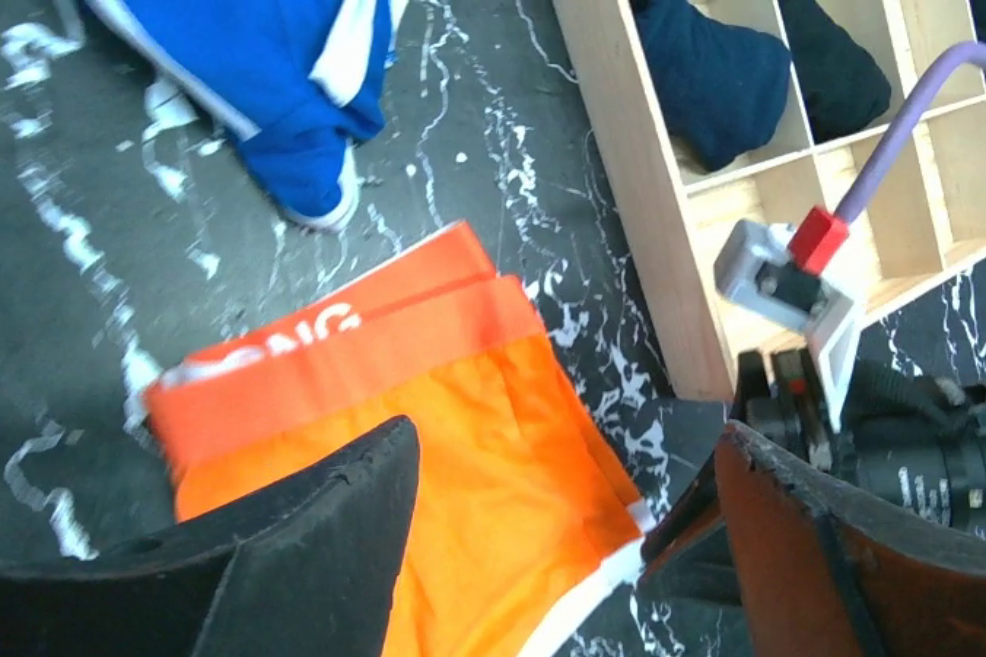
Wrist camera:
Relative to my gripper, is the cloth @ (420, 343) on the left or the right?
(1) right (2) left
2
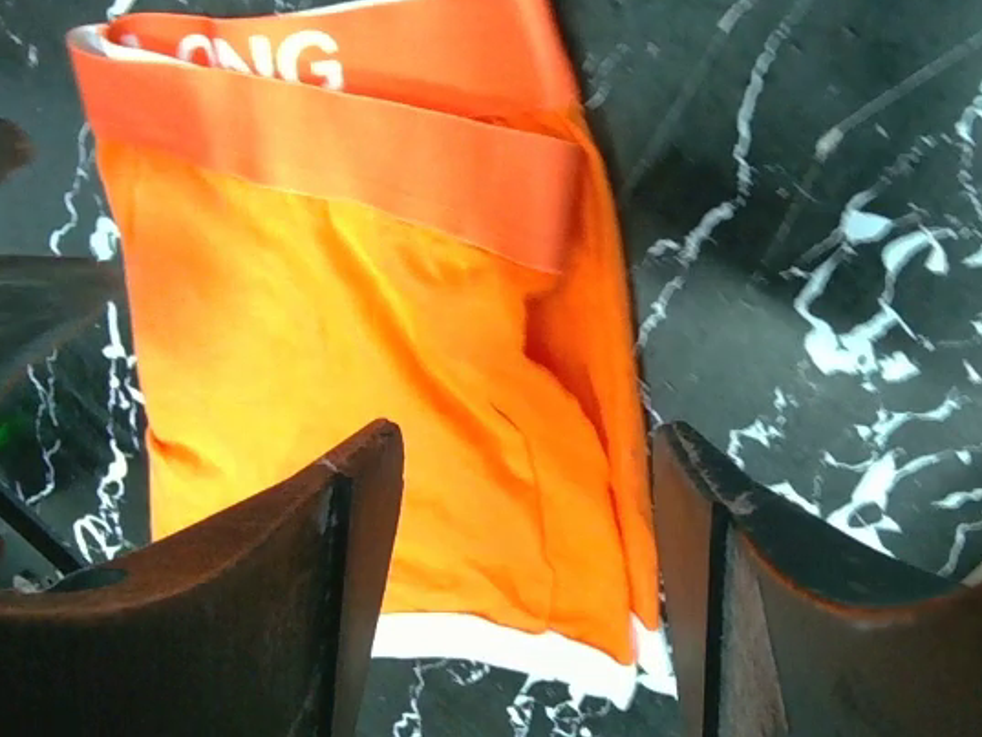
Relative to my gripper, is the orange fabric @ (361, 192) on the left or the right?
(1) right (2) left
2
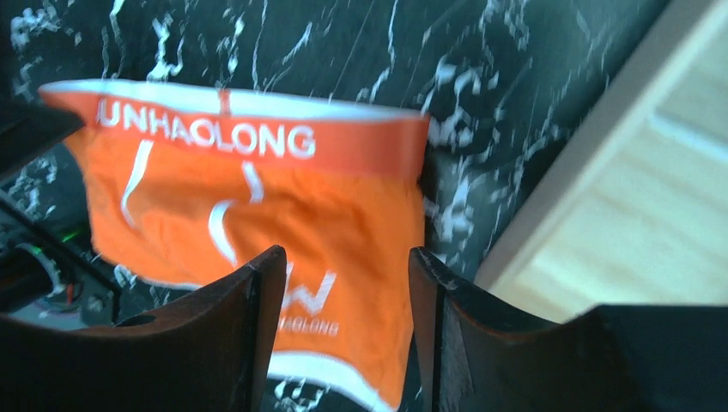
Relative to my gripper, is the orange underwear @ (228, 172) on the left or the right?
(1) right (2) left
2
